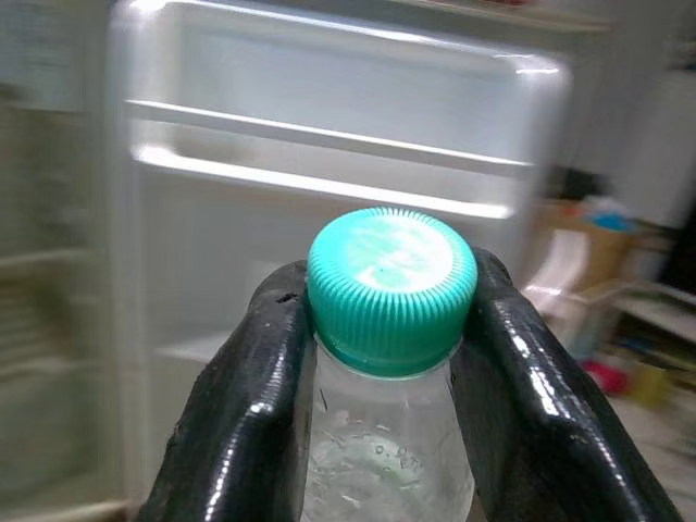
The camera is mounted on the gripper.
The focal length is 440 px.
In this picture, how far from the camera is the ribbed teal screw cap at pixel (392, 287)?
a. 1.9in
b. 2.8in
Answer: b
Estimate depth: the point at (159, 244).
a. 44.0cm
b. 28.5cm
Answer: a
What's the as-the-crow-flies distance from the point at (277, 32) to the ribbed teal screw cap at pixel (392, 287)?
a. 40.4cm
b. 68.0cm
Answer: a
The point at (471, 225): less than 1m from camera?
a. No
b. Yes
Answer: b
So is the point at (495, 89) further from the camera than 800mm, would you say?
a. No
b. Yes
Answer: a
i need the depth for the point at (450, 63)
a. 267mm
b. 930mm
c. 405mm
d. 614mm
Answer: c
